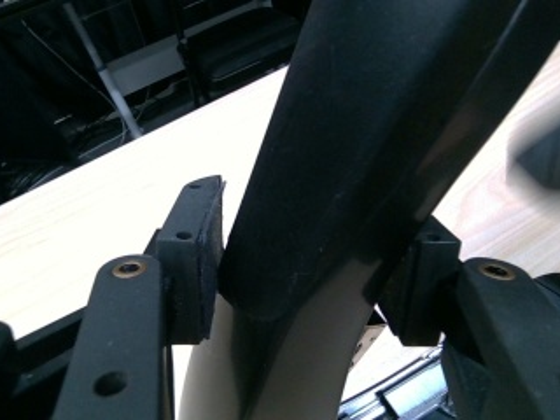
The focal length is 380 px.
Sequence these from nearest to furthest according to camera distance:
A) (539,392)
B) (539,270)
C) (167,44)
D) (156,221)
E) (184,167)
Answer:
(539,392)
(539,270)
(156,221)
(184,167)
(167,44)

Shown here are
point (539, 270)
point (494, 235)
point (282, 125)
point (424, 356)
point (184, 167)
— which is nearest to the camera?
point (282, 125)

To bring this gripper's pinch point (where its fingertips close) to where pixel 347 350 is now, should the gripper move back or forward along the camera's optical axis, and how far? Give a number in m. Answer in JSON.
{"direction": "back", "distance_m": 0.022}

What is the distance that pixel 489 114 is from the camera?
0.204 feet

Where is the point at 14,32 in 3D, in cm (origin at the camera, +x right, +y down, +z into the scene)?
(-110.8, -74.3, 153.5)

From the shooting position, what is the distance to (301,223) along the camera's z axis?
6.9 centimetres

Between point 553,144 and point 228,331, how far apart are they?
0.101 metres

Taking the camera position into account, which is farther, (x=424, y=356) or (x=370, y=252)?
(x=424, y=356)

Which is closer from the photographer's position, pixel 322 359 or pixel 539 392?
pixel 539 392

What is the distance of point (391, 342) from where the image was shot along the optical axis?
0.229 metres

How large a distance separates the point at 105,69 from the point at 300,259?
5.460 ft

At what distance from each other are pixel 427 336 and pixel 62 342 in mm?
74

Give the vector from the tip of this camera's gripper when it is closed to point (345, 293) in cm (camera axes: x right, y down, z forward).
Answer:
(0.7, 1.5, -3.5)

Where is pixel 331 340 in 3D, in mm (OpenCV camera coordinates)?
(11, 29, 85)

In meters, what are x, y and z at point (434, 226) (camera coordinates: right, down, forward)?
(0.034, 0.004, 0.085)

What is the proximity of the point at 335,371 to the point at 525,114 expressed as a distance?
355mm

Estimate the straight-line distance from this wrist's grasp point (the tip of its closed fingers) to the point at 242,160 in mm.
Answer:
294

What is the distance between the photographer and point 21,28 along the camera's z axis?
152.9cm

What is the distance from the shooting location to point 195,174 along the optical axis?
1.306 ft

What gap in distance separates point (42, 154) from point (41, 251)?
1.411 metres

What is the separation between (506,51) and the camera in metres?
0.055

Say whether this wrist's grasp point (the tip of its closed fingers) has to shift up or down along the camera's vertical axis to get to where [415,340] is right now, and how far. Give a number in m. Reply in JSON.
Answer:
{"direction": "down", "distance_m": 0.027}

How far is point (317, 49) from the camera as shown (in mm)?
63

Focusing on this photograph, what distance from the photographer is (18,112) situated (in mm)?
1378

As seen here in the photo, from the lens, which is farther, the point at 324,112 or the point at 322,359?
the point at 322,359

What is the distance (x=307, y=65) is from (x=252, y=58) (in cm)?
118.4

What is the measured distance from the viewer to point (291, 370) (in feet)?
0.282
